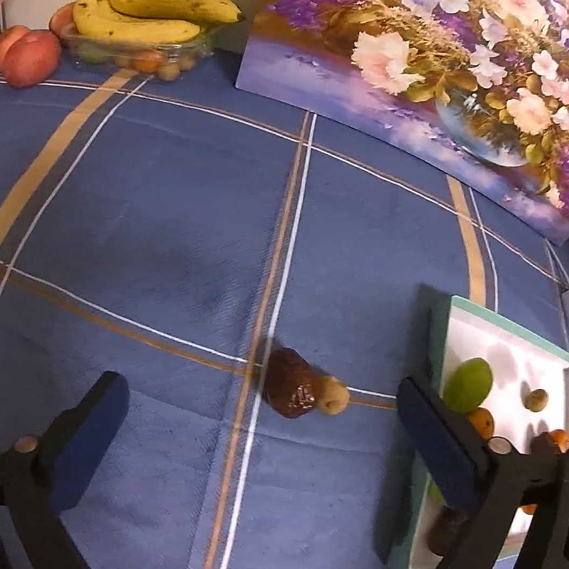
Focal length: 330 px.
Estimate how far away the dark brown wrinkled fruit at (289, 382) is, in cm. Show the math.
Physical span ≈ 3.4 cm
Endpoints: (270, 404), (308, 363)
Span in pixels = √((308 − 270)² + (404 − 363)²) = 56 px
Depth = focal length × physical span ÷ span in pixels = 330 × 3.4 ÷ 56 = 20.0 cm
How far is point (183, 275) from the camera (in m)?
0.23
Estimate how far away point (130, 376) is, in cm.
19.1
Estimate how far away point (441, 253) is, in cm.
29.8
